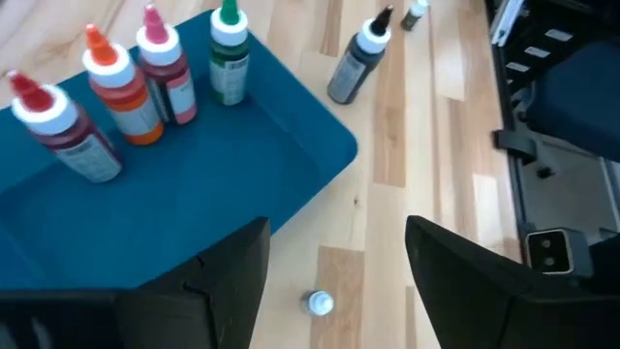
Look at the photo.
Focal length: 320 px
In the left-right direction, the tray at column 235, row 168 is displaced from the claw by 8.5cm to the left.
Relative to the jaws, the side-to-side position of the white cap at column 229, row 35 is 7.5cm to the left.
In the pointing direction, the distance still to close between the jaws and the red-capped food coloring bottle at column 54, row 117 is 9.0cm.
Aligning the claw with the red-capped food coloring bottle at column 54, row 117 in the tool frame takes 16.5cm to the left and 2.5cm up.
